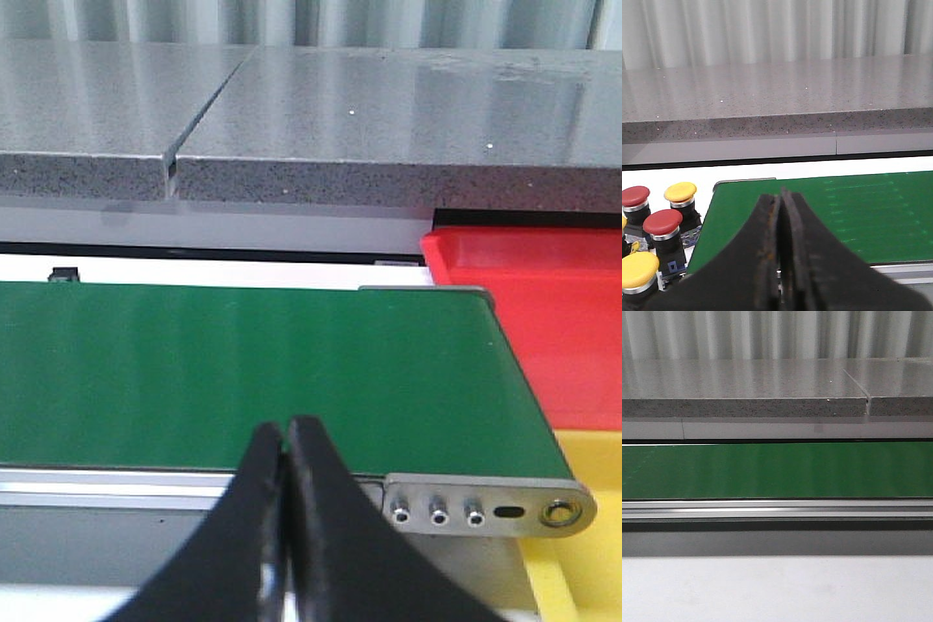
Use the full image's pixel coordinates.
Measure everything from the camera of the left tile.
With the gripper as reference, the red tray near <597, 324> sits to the right.
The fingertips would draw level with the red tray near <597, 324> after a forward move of 13.4 inches.
